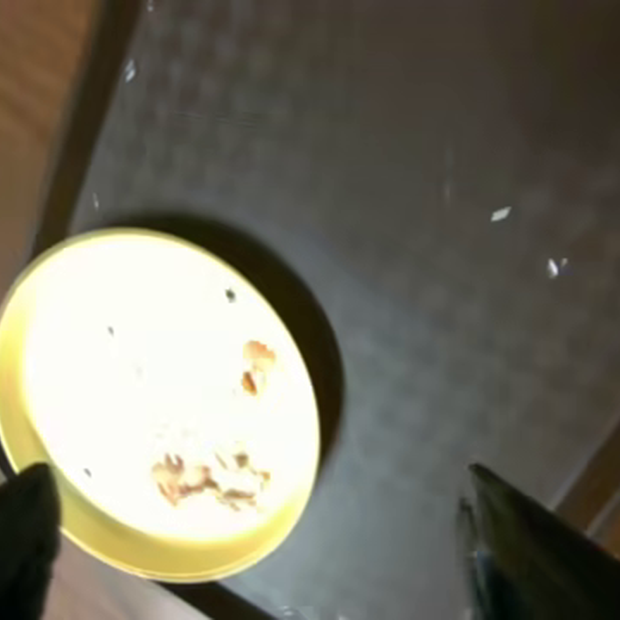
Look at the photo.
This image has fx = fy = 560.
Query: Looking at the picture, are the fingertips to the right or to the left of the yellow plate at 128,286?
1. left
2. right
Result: 2.
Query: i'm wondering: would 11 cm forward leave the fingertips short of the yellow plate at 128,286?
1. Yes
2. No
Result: 1.
